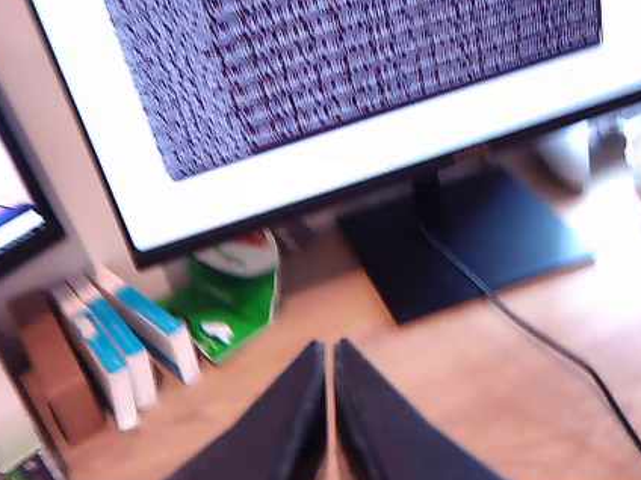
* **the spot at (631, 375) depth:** 49.2cm
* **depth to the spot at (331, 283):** 64.8cm
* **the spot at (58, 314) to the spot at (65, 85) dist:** 25.1cm
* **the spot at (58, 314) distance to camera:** 62.1cm
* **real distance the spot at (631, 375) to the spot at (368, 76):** 28.5cm
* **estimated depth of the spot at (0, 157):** 51.1cm
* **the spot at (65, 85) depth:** 45.1cm
